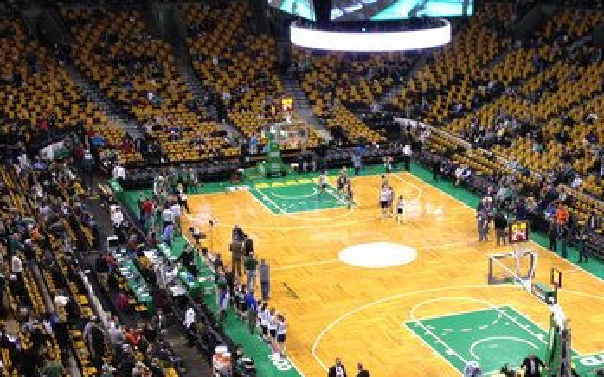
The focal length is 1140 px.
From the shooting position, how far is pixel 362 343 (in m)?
26.3

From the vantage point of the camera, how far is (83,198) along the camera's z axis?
36.9 metres

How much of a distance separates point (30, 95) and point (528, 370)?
2759 centimetres

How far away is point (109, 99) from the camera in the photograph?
46.0 meters

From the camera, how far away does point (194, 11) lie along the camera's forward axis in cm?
5296

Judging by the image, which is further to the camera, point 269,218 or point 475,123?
point 475,123

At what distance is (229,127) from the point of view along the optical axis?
45.2 meters

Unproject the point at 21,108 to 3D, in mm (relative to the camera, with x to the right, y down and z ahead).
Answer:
(-10259, -2982, 43412)

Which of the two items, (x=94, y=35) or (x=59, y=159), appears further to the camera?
(x=94, y=35)

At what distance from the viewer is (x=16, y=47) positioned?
158 feet

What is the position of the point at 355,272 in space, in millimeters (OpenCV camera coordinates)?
(1455, 2270, 31006)

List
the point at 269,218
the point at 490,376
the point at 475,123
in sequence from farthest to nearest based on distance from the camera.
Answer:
1. the point at 475,123
2. the point at 269,218
3. the point at 490,376

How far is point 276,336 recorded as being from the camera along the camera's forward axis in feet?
85.4

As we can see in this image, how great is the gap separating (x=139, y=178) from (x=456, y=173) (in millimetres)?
10916

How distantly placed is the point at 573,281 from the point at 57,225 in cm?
1363

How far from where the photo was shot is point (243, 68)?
1938 inches

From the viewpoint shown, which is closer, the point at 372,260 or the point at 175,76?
the point at 372,260

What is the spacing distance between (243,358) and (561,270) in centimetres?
1077

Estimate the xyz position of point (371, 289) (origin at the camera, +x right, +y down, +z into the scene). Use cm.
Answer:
(180, 262, 2966)

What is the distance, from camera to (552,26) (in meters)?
48.6

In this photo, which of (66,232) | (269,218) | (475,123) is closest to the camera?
(66,232)

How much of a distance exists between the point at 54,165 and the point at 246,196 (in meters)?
6.28

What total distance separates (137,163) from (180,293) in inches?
556
